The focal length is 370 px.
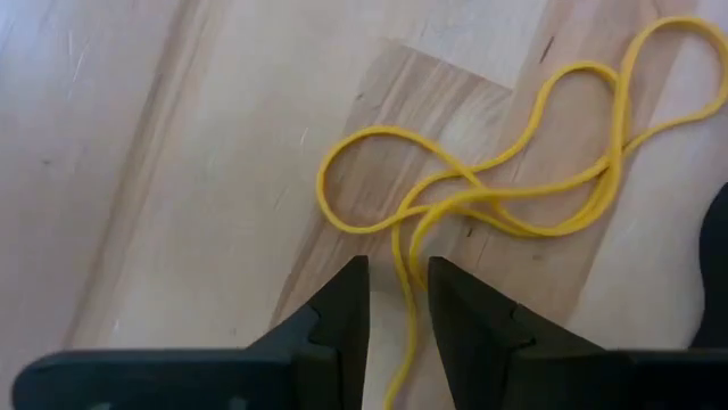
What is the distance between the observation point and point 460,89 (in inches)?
4.27

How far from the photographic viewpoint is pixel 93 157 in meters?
0.11

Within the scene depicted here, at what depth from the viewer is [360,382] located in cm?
8.3

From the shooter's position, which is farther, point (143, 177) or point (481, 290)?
point (143, 177)

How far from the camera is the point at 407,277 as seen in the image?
111 mm

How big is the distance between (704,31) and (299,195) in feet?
0.43

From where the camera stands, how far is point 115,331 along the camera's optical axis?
10.9cm

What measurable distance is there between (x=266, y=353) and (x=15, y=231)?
0.12m

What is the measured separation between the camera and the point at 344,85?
107 mm

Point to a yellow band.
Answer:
(499, 195)

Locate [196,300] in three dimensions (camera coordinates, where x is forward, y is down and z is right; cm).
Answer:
(10.9, 2.7, -5.1)

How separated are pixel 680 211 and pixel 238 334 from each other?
141 mm

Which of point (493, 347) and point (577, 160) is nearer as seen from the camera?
point (493, 347)

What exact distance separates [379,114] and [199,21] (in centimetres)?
5.8

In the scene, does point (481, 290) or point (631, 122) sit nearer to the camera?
point (481, 290)

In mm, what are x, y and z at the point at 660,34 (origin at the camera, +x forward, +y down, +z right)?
(110, -52, 88)

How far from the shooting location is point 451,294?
8.5cm

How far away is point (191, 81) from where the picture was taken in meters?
0.11
